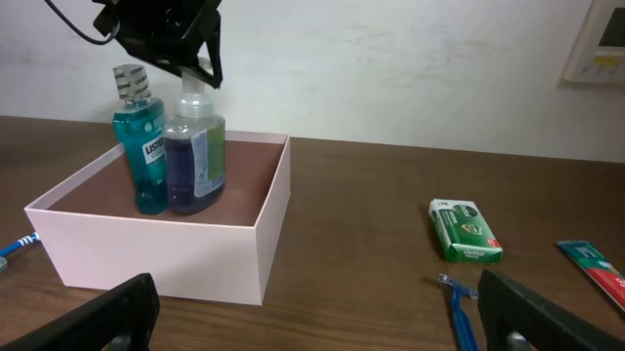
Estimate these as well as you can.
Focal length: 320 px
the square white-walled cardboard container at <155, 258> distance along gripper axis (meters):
0.138
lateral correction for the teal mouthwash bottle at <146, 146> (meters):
0.184 left
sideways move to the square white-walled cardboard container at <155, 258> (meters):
0.130 left
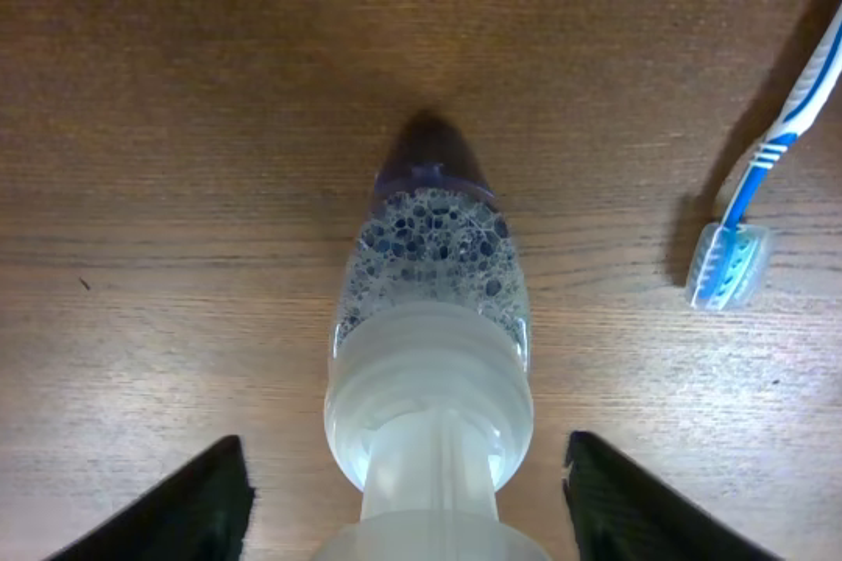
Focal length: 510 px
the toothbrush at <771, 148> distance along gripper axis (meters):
0.118
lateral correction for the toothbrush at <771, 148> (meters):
0.132 right
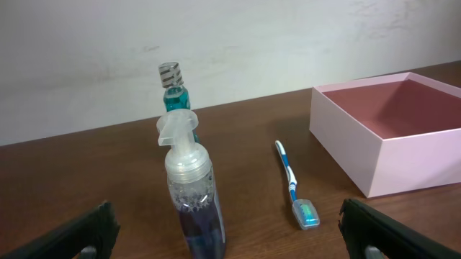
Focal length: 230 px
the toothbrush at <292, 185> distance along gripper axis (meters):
0.198
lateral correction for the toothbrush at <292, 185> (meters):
0.088 right
